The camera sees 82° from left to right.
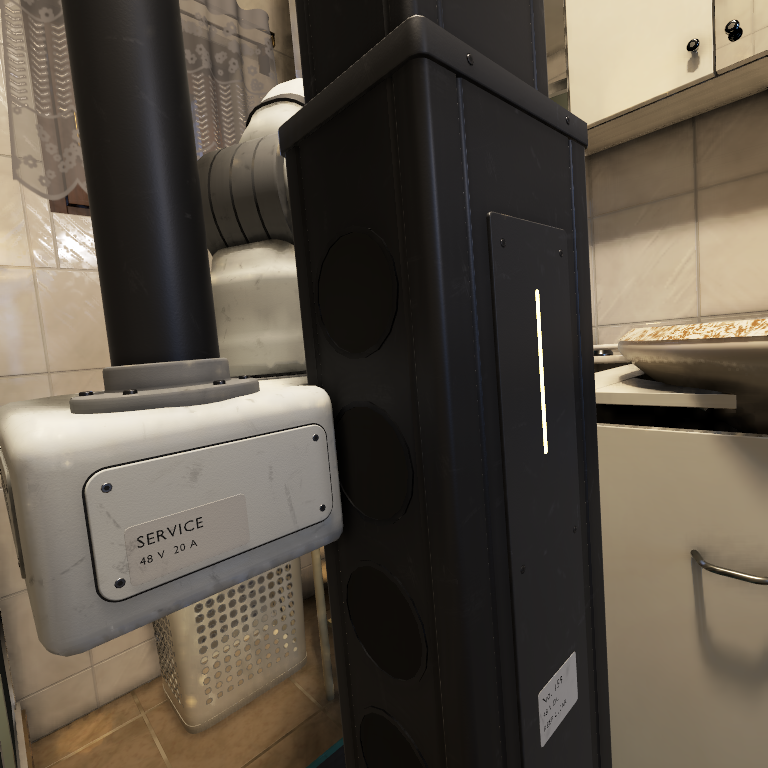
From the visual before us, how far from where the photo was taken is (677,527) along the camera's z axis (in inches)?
19.97

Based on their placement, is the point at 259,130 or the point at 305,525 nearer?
the point at 305,525

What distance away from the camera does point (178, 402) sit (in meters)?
0.196

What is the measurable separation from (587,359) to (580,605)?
15.5 centimetres

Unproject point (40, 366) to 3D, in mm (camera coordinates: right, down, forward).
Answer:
(-817, -42, 1050)

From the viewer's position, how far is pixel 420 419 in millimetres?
201

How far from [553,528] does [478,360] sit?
11.6cm

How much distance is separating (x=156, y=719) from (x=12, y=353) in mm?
942

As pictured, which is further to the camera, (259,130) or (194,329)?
(259,130)

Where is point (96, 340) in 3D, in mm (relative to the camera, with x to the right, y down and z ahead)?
(-733, -111, 1126)

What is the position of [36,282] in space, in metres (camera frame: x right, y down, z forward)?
(-0.823, -0.240, 1.045)

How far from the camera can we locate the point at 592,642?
0.969 ft

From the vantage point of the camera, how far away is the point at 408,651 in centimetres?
22.6

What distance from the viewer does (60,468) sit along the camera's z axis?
0.160 m

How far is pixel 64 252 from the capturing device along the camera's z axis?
42.52 inches

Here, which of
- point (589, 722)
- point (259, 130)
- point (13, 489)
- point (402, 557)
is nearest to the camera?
point (13, 489)

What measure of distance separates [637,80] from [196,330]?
94.2 cm

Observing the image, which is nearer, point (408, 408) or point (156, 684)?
point (408, 408)

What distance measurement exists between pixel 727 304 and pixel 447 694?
37.41 inches

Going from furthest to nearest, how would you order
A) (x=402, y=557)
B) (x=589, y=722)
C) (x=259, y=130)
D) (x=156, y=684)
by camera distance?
(x=156, y=684) → (x=259, y=130) → (x=589, y=722) → (x=402, y=557)

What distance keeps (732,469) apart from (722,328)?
0.149 meters

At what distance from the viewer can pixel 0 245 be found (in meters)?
1.000

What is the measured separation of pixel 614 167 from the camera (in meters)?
0.967
